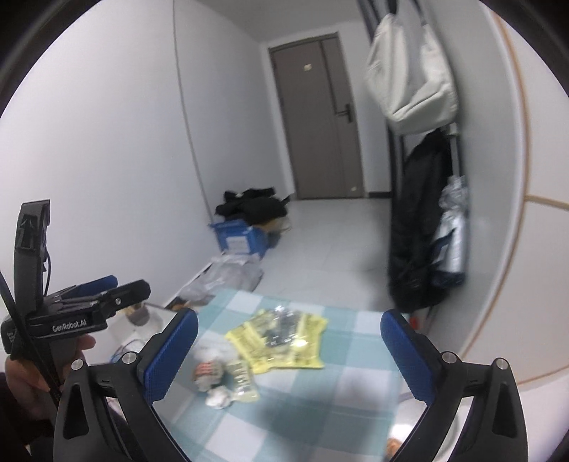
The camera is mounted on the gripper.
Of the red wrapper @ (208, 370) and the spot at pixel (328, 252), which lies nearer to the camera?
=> The red wrapper @ (208, 370) is closer.
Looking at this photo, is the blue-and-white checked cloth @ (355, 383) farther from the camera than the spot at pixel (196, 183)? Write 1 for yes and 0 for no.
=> 0
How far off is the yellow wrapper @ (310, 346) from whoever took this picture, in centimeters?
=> Roughly 31.7 centimeters from the viewpoint.
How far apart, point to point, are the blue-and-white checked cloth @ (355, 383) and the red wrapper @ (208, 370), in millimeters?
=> Roughly 235 millimeters.
